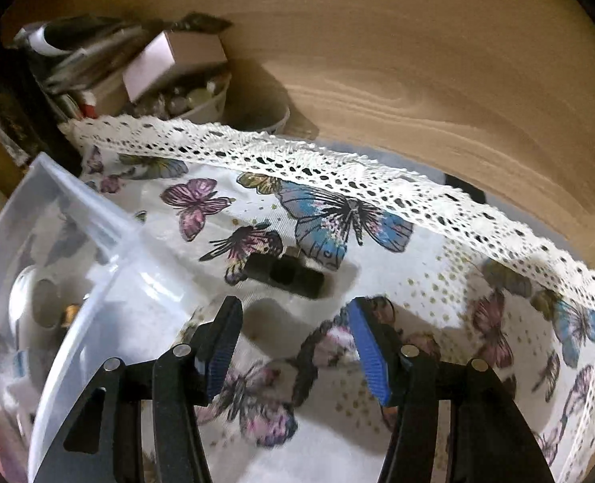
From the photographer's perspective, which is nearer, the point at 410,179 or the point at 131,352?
the point at 131,352

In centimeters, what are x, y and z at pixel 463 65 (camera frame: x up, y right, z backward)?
(13.2, 12.4, -11.8)

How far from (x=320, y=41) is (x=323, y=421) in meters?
0.26

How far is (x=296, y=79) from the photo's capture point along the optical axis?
189 millimetres

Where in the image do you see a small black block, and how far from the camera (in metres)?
(285, 272), 0.135 metres

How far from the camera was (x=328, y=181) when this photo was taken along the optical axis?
0.16 m

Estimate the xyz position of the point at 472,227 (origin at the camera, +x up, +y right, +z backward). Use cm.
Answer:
(1.0, 11.9, -13.7)

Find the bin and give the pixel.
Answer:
(97, 266)

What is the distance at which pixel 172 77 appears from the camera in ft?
0.51

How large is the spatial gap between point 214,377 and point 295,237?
0.305ft

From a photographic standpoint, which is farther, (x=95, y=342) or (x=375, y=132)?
(x=375, y=132)

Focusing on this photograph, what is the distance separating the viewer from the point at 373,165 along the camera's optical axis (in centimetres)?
14.6

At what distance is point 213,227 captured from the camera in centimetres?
14.9

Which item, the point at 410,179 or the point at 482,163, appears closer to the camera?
the point at 410,179

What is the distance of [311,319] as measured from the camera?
4.89 inches

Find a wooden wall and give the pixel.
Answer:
[421,58]

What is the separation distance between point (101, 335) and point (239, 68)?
0.25 meters

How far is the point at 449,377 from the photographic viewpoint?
63 millimetres

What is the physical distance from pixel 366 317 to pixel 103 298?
16.2cm

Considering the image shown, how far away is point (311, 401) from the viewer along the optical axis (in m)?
0.10
